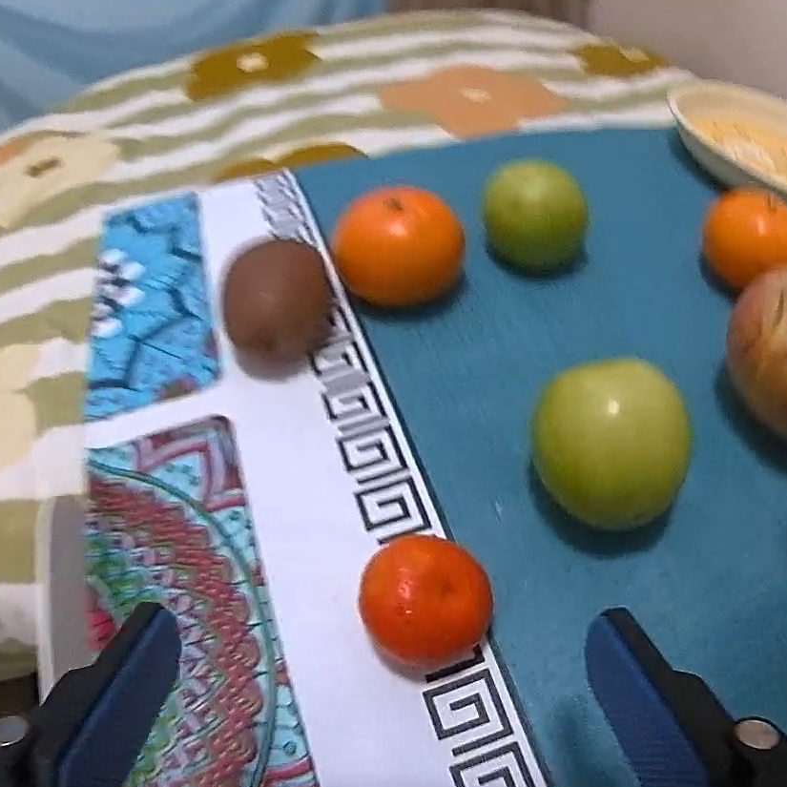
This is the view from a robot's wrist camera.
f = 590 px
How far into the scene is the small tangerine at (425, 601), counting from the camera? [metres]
0.155
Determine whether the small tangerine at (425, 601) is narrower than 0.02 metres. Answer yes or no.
no
